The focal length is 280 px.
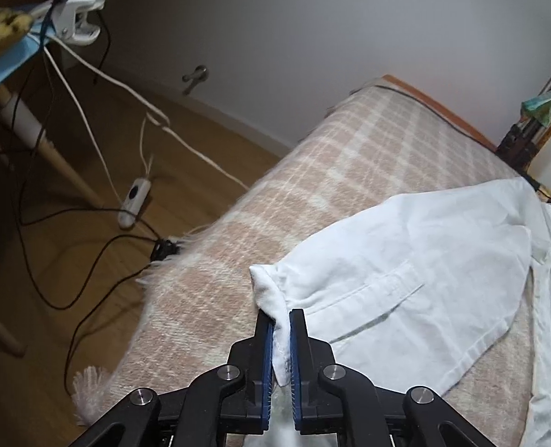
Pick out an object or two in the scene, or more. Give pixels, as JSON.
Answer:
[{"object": "clamp lamp", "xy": [74, 17]}]

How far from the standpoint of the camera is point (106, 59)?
0.80 metres

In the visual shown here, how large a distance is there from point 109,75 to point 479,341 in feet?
4.06

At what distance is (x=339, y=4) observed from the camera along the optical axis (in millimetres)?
430

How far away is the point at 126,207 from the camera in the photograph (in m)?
0.56

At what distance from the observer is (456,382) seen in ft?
0.42

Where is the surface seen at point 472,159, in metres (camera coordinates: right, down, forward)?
(0.291, -0.102, 0.347)

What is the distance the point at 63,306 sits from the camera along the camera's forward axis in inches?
17.05

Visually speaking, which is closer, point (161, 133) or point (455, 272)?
point (455, 272)

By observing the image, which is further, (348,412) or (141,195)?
(141,195)

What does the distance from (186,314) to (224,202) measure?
557 millimetres

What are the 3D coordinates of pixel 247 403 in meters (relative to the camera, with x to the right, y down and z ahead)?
(-0.008, 0.048, 0.066)

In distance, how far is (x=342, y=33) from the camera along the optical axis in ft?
1.55

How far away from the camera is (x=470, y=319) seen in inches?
6.04

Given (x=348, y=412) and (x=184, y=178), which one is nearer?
(x=348, y=412)

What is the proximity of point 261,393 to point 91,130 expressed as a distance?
35.92 inches

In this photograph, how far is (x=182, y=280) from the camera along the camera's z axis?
142 millimetres

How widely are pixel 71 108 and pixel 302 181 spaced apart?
0.98 m
